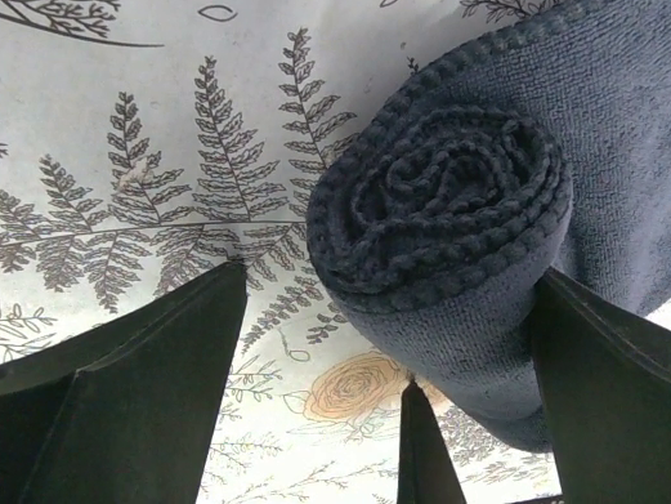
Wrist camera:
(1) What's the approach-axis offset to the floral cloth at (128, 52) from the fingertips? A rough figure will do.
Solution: 8 mm.
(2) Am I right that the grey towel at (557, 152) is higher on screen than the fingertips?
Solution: Yes.
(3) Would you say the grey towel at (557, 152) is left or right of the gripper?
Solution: Right.
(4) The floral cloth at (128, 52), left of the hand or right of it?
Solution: Left.
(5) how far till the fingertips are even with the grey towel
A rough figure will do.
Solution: 10 mm.
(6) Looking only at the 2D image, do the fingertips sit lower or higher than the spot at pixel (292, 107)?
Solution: Lower.
